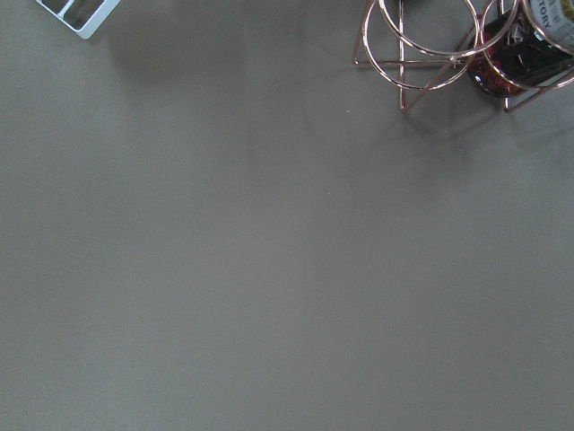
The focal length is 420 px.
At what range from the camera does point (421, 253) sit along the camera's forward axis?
352mm

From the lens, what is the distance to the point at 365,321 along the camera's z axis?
0.350 meters

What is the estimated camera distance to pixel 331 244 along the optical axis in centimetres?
35.4

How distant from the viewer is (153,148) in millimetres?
360

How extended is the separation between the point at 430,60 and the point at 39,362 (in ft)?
1.382

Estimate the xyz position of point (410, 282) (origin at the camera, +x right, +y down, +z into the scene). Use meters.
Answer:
(0.103, 0.054, 0.351)

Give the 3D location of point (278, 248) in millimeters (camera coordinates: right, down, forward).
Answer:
(-8, 26, 354)

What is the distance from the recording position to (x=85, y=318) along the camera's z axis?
0.355m

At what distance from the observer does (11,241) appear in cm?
35.8

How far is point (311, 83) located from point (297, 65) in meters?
0.021

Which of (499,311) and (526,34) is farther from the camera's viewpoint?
(499,311)

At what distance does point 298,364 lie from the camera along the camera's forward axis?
350mm

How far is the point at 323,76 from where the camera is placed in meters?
0.361

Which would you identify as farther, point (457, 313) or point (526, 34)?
point (457, 313)

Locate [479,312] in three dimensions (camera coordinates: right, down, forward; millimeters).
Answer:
(161, 79, 349)

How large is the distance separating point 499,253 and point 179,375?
28.8cm

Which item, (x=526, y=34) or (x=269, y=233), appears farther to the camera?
(x=269, y=233)

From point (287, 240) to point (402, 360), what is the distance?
13.9cm

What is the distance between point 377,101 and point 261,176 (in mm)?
119

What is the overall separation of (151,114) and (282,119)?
0.114m

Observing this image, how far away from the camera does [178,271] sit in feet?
1.164
